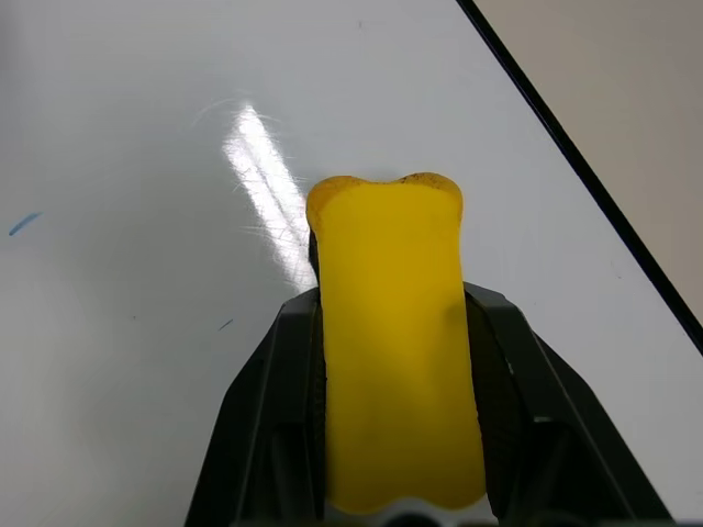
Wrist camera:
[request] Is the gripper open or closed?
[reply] The gripper is closed on the object it's holding.
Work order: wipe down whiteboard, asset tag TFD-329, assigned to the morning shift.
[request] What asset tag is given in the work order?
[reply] The asset tag is TFD-329.
[request] What's the camera depth reading for the point at column 394, row 347, in centimetres?
[reply] 8
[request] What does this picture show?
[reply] A black gripper holds a yellow sponge-like block over a shiny white surface with a couple of small blue marks and a black edge.
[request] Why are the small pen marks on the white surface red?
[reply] They're blue, not red.
